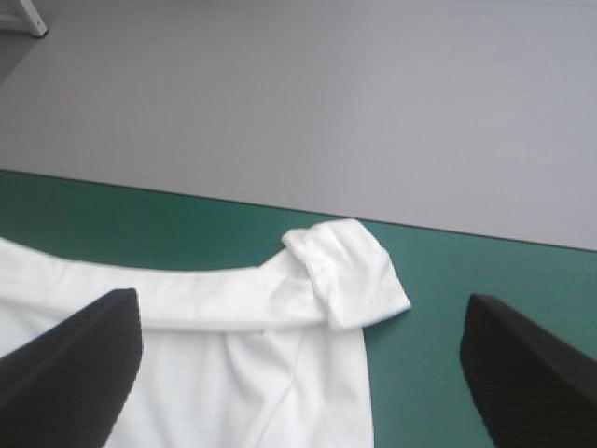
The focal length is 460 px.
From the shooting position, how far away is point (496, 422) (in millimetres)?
104

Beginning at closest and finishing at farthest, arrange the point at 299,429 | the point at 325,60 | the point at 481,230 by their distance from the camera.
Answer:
the point at 299,429 → the point at 481,230 → the point at 325,60

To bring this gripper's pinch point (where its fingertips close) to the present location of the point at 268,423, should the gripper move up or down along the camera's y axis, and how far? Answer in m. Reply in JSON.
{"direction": "down", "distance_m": 0.122}

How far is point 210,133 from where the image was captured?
1.595ft

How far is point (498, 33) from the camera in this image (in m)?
0.549

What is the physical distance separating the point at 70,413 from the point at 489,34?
0.584 m

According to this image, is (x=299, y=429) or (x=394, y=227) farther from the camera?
(x=394, y=227)

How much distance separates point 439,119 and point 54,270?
1.274 feet

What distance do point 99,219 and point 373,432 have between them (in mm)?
300

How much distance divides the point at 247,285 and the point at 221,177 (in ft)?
0.412

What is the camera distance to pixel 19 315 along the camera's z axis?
1.224ft

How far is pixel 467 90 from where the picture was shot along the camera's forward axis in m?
0.497

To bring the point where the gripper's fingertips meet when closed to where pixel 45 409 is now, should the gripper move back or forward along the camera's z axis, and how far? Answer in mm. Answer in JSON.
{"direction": "back", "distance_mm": 43}

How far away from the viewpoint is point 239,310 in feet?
1.177

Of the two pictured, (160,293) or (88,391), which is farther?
(160,293)

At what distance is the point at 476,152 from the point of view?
0.445 metres

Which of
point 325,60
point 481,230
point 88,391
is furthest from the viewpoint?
point 325,60

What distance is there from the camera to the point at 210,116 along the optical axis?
1.648 feet

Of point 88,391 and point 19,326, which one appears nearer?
point 88,391

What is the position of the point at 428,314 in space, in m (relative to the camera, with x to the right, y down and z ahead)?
(0.101, 0.086, 0.357)

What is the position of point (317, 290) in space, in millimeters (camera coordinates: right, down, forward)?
(15, 67, 351)

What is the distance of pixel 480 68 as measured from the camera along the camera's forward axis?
515mm

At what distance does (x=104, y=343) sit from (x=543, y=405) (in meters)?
0.089

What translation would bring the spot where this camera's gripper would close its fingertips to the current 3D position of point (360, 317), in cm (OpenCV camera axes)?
(4.5, 5.3, 21.7)

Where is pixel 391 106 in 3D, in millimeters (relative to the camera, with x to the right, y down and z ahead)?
(100, -102, 491)

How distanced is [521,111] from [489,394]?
0.431m

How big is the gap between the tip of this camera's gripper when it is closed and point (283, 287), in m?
0.245
